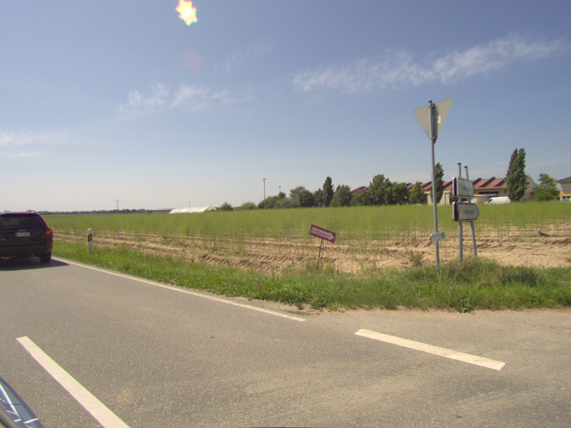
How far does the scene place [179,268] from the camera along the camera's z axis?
10.7 meters

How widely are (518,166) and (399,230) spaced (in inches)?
3033

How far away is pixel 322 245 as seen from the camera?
1450 centimetres

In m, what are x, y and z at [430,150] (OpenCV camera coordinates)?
(2.69, -1.14, 6.58)

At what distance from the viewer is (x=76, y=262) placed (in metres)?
12.4

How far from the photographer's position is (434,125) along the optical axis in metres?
6.62

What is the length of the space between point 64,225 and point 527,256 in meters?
12.9

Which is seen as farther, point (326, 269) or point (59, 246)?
point (59, 246)

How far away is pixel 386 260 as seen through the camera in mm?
11996

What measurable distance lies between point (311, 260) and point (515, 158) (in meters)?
82.5

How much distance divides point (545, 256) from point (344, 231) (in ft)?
21.0

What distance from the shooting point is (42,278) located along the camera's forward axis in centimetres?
926

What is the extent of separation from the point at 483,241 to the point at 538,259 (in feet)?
15.5

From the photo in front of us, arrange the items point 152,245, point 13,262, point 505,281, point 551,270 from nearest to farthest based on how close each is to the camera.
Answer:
point 505,281 → point 551,270 → point 13,262 → point 152,245

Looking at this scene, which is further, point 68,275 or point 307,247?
point 307,247

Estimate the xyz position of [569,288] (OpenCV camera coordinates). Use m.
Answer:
(4.41, 1.12, 5.55)

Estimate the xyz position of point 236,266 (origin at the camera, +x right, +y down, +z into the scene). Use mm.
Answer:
(-1436, 1498, 10475)

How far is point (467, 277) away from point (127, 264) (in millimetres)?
8918

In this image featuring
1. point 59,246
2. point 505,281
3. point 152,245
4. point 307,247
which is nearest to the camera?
point 505,281

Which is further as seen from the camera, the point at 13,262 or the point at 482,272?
the point at 13,262

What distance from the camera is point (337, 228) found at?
1431 centimetres

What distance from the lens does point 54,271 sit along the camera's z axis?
1041 cm

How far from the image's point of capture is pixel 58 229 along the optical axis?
10070 millimetres
